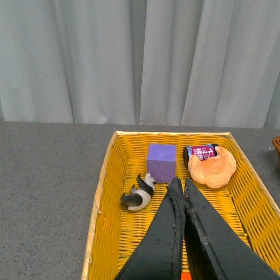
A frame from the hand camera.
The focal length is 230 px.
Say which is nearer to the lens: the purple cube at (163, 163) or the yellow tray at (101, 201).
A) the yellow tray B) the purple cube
A
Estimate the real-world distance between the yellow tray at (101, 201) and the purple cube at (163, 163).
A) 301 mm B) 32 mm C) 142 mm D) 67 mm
C
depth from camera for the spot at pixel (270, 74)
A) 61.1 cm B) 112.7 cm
A
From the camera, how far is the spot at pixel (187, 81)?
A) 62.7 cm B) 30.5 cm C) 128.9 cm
A
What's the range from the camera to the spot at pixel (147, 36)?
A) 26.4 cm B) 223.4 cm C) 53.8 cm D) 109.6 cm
C
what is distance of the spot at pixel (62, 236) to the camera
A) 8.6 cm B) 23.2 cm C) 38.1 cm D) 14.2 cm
C
